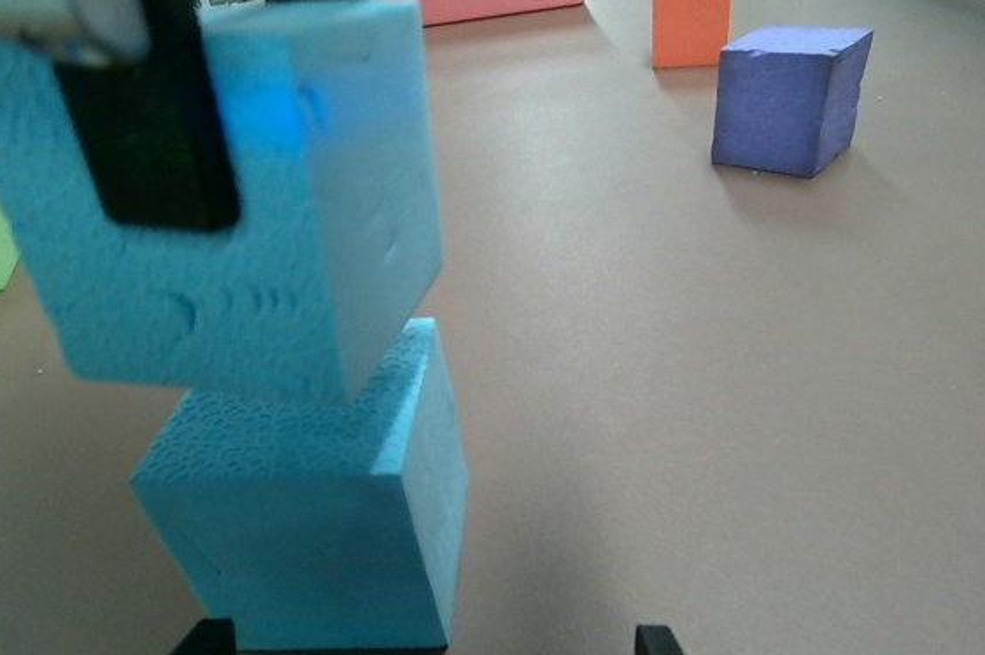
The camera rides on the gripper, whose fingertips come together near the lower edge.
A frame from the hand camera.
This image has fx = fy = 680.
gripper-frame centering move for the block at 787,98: right 17.0 cm, then up 19.0 cm
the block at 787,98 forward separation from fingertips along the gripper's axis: 21.0 cm
